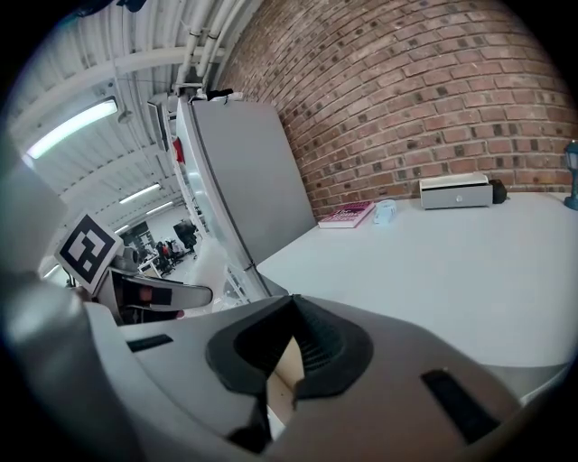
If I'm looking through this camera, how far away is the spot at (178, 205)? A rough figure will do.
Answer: 380 cm
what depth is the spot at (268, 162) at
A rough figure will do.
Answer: 66 cm
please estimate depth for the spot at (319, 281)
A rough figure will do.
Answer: 27 cm
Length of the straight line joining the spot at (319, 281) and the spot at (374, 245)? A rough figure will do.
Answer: 16 cm
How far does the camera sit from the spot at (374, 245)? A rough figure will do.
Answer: 31 cm
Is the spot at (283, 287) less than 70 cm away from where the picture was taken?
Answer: yep
